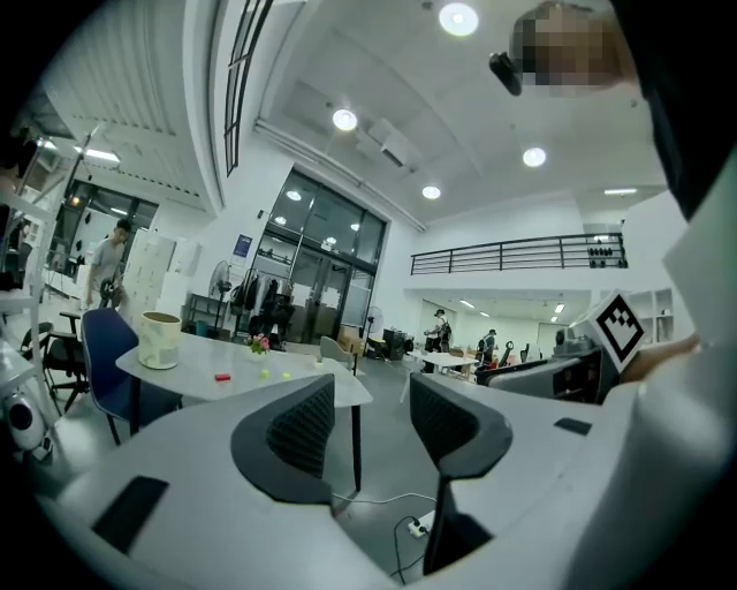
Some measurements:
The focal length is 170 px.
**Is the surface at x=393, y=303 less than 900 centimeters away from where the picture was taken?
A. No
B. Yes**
B

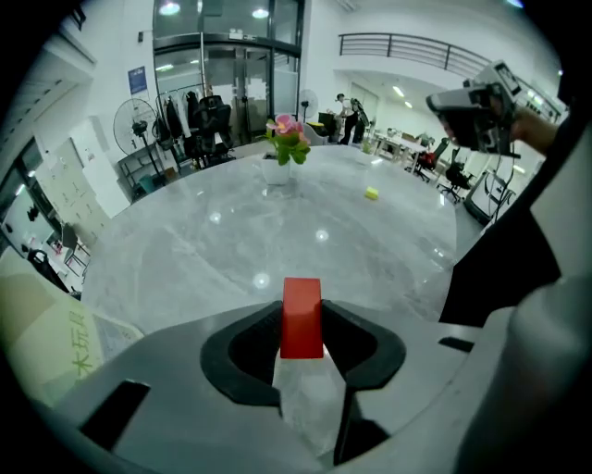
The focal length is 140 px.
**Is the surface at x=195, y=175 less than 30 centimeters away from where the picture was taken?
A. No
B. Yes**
A

